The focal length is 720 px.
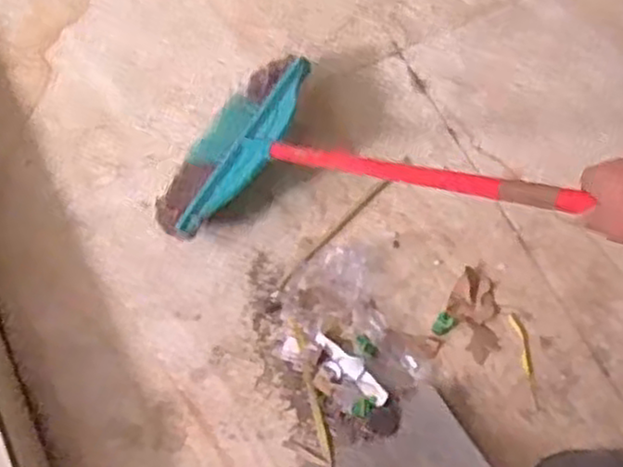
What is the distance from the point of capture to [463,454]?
100.5 centimetres

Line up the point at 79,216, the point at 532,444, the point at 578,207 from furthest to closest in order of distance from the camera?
1. the point at 79,216
2. the point at 532,444
3. the point at 578,207

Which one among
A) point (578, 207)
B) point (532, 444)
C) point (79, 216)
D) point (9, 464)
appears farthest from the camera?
point (79, 216)

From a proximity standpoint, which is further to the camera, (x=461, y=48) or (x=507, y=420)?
(x=461, y=48)

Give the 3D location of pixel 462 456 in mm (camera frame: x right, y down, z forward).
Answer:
(210, 311, 1003)

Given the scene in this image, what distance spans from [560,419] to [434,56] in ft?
2.087

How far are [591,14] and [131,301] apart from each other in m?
0.938

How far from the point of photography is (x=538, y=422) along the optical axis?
3.483ft

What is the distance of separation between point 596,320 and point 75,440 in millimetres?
807

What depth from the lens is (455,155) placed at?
1210mm

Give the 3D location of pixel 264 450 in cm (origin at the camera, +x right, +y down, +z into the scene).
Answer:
(-6.9, 32.2, 107.6)

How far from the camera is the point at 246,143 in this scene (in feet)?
3.499

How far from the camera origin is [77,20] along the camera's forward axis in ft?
4.120

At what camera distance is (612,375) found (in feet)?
3.548

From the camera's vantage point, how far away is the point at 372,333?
1107 millimetres

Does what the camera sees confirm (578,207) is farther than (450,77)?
No

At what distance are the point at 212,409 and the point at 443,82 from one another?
66.2 centimetres

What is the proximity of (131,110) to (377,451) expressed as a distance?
68.1cm

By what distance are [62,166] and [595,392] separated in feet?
2.982

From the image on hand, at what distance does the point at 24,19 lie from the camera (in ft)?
4.042

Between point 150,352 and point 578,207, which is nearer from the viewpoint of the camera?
point 578,207

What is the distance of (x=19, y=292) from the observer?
110.9 cm

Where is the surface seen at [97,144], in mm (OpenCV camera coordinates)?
(-352, -148, 1213)
